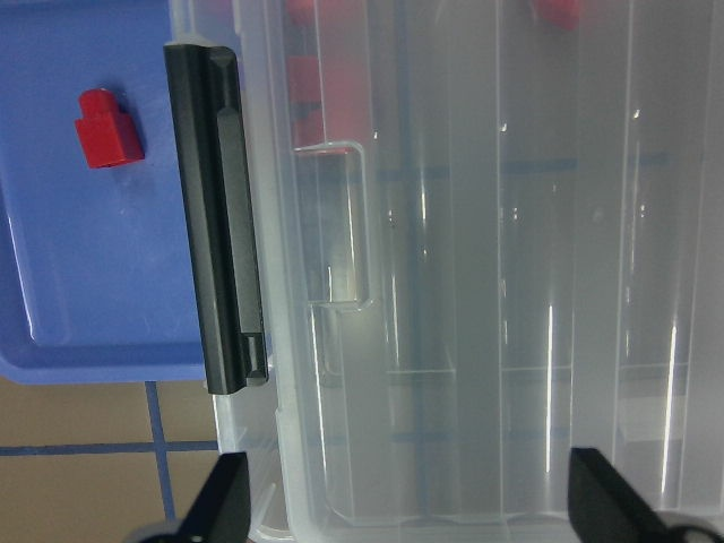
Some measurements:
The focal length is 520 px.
Query: gripper pushed 20 cm where it points... still short of the red block at (106,130)? Answer in JSON.
Result: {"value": true}
Query: Relative to my fingertips, how far to the side is the red block at (106,130)? Report lengths in cm. Answer in JSON. Count right as positive.
Result: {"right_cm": -21.3}
Query: From the end effector's own viewpoint, up or down to point at the red block at (106,130)? Answer in JSON.
Result: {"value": "up"}
